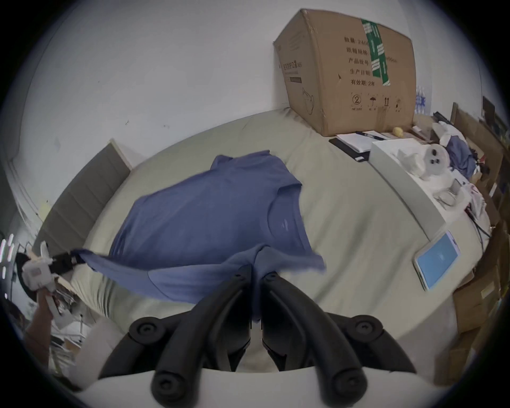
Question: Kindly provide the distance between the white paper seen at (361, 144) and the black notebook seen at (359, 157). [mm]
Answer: 77 mm

